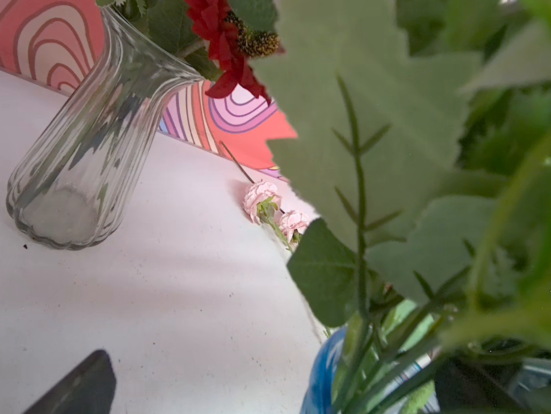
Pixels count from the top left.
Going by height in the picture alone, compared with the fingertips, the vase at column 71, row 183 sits higher.
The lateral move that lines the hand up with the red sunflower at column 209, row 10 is 3.1 centimetres to the left.
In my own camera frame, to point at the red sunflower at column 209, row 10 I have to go up.
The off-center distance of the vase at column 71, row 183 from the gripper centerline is 17.6 centimetres to the left.
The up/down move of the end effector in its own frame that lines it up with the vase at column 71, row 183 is 4.4 centimetres down.
